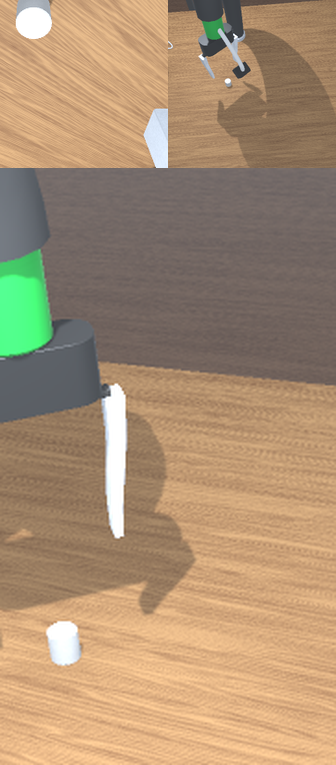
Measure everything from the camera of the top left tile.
Q1. The cylinder at (33, 15) vs the surface at (106, 95): is the first one nearer the camera?
A1. Yes

Q2. Based on this photo, what's the distance between the cylinder at (33, 15) and the surface at (107, 142)? Answer in centimeters. No need to be exact.
A2. 21 cm

Q3. The surface at (150, 38) or the surface at (69, 144), which one's closer?
A3. The surface at (150, 38)

Q4. What depth would a depth sensor at the camera report for the surface at (107, 142)? Answer in centimeters. No need to be exact.
A4. 35 cm

